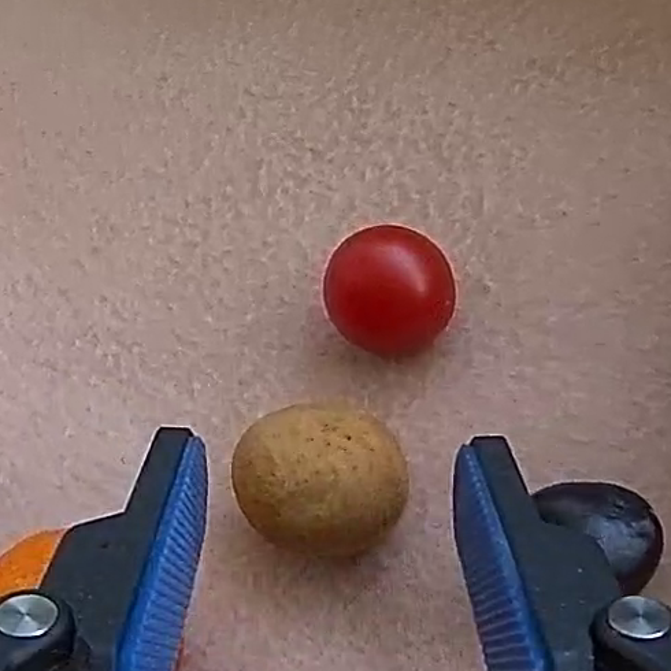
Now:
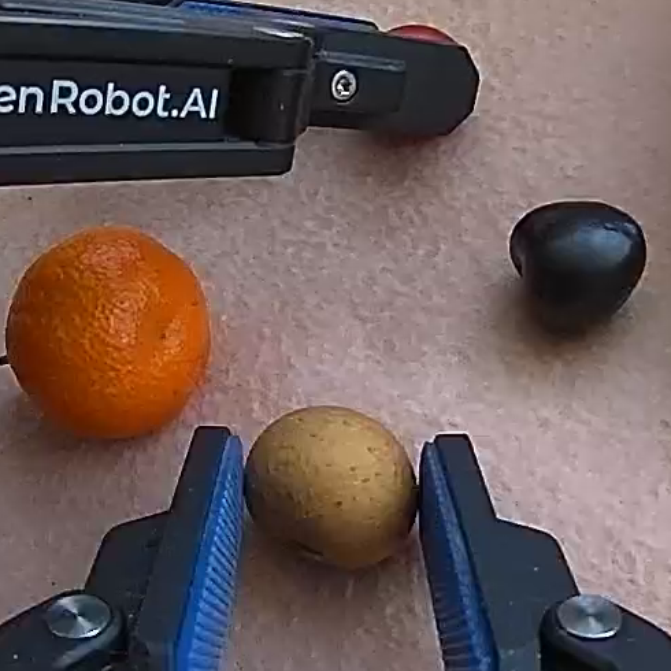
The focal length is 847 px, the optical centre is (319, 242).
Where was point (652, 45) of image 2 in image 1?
out of view
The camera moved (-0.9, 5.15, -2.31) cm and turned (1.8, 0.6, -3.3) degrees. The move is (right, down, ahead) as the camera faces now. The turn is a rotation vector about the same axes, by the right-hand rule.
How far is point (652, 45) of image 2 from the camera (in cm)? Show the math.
Match in image 1: out of view, so can't triangulate
Depth by eye ≈ 18.5 cm
